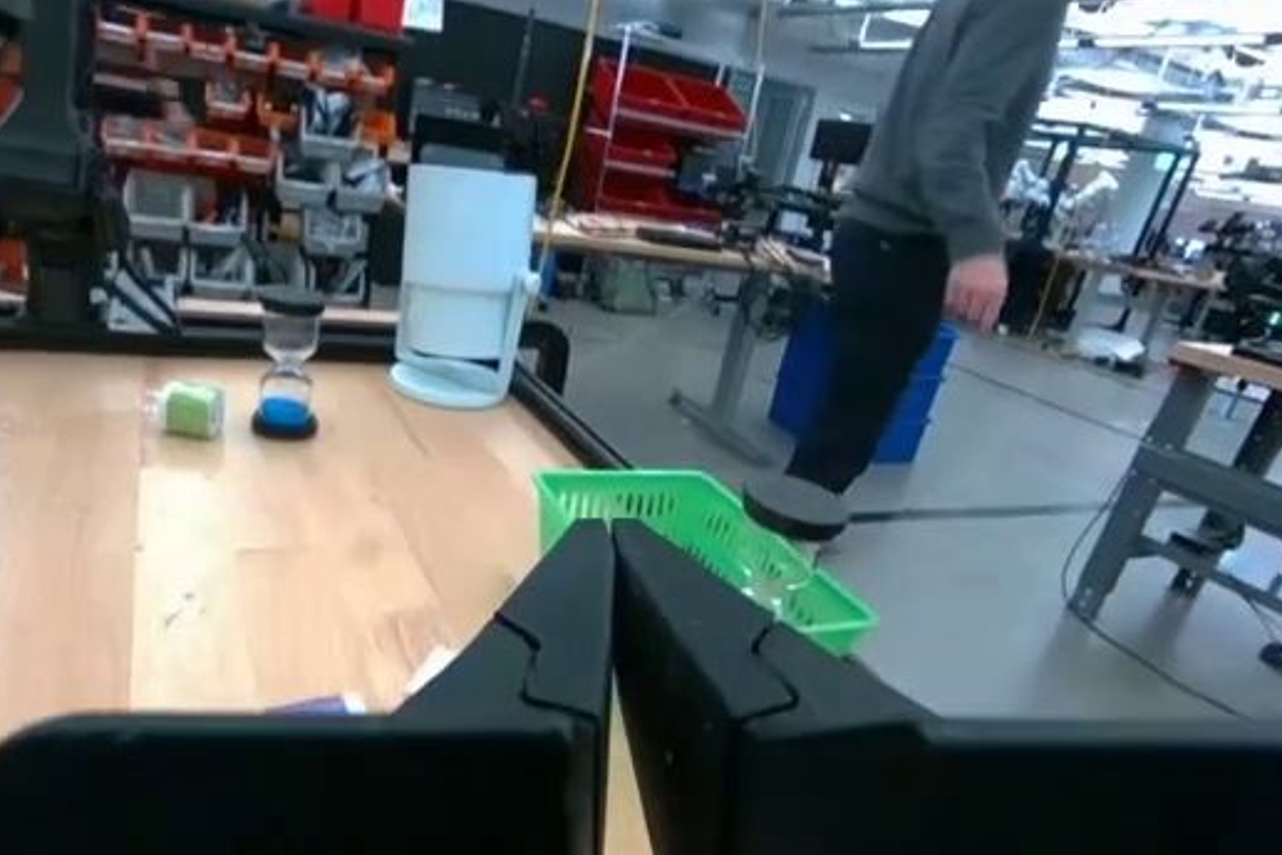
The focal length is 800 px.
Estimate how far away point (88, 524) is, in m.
0.42
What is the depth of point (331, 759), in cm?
3.5
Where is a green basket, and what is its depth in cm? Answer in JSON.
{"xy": [675, 499], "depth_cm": 46.7}
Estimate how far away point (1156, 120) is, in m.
4.57
